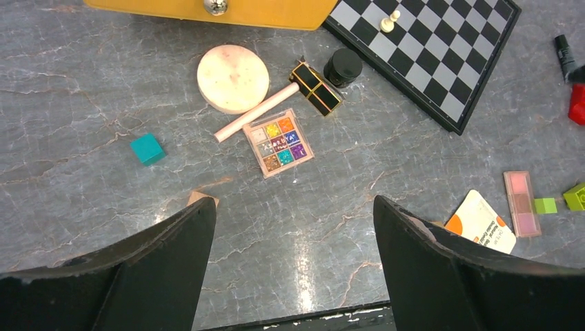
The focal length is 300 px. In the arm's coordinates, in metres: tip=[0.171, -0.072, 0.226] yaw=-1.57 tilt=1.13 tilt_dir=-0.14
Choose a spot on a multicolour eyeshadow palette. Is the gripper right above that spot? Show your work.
Multicolour eyeshadow palette: pixel (274, 134)
Spot straight below the gripper: (244, 222)
Gap right in the image ≈ 0.034 m
Gap up in the image ≈ 0.109 m
Image right, in the arm's axes = (cos(yaw), sin(yaw)) = (cos(-1.57), sin(-1.57)) = (0.001, -1.000)
Image up, in the arm's axes = (-sin(yaw), cos(yaw)) = (1.000, 0.001)
Move = gap right × image right + gap up × image up = 0.034 × (0.001, -1.000) + 0.109 × (1.000, 0.001) = (0.109, -0.034) m
Goal = tip + move = (0.171, -0.072) + (0.109, -0.034) = (0.280, -0.106) m
Length of the move = √(0.109² + (-0.034)²) = 0.114 m
Lined up (within 0.02 m)? 0.114 ≥ 0.02, so no
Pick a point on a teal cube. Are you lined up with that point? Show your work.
Teal cube: pixel (149, 152)
Spot straight below the gripper: (244, 222)
Gap right in the image ≈ -0.106 m
Gap up in the image ≈ 0.072 m
Image right, in the arm's axes = (cos(yaw), sin(yaw)) = (cos(-1.57), sin(-1.57)) = (0.001, -1.000)
Image up, in the arm's axes = (-sin(yaw), cos(yaw)) = (1.000, 0.001)
Move = gap right × image right + gap up × image up = -0.106 × (0.001, -1.000) + 0.072 × (1.000, 0.001) = (0.072, 0.106) m
Goal = tip + move = (0.171, -0.072) + (0.072, 0.106) = (0.243, 0.034) m
Length of the move = √(0.072² + 0.106²) = 0.128 m
Lined up (within 0.02 m)? 0.128 ≥ 0.02, so no
